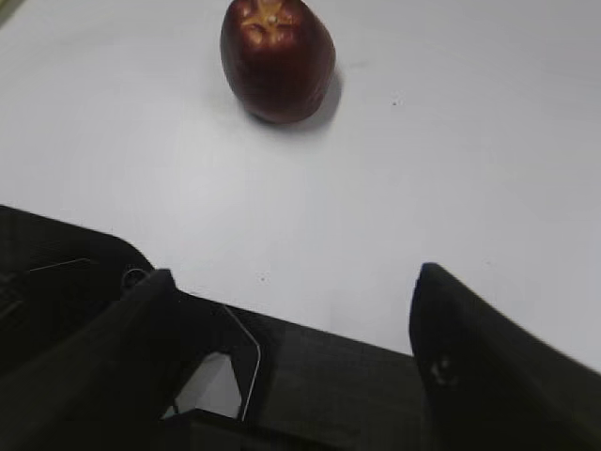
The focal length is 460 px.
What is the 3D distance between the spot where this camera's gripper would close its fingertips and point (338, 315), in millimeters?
192

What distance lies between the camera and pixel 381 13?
340mm

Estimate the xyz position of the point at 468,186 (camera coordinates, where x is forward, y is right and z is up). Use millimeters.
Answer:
(317, 113, 15)

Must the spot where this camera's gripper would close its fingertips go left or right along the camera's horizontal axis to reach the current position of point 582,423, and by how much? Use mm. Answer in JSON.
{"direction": "right", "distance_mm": 37}

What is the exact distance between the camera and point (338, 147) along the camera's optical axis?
324 millimetres

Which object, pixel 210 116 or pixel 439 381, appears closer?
pixel 439 381

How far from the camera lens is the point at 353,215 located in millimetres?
316

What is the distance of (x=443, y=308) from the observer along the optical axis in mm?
98

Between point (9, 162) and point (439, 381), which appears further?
point (9, 162)

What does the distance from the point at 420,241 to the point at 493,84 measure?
125 millimetres

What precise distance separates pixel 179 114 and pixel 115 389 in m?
0.28

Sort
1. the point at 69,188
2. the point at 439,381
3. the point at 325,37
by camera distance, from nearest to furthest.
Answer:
the point at 439,381 < the point at 325,37 < the point at 69,188

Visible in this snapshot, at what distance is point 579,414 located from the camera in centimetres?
6.1

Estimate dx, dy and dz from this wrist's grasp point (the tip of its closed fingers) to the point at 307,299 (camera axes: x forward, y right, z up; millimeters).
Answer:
(188, 5, -35)

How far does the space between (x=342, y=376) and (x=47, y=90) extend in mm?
727

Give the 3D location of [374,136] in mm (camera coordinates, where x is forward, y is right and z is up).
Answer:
(325, 51, 51)

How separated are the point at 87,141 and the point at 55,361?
28.7cm

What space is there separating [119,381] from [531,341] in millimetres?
75

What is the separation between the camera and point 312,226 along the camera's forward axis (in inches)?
12.44

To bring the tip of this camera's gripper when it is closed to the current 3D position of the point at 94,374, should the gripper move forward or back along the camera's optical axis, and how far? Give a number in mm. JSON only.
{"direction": "back", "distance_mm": 46}

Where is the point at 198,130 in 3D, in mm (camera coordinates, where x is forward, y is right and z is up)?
(330, -74, 56)

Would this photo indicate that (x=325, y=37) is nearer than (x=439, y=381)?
No

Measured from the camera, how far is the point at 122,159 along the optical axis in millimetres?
329

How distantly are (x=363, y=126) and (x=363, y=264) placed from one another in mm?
97

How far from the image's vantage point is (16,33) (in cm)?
34.8

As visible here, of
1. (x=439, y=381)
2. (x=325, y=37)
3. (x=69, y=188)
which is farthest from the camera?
(x=69, y=188)

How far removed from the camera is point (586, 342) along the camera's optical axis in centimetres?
29.8
